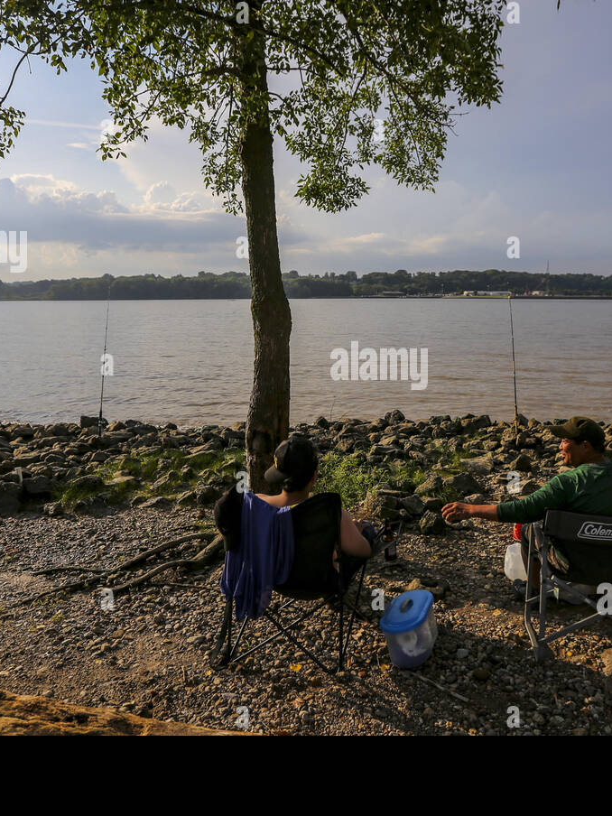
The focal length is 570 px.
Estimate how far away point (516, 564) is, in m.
4.660
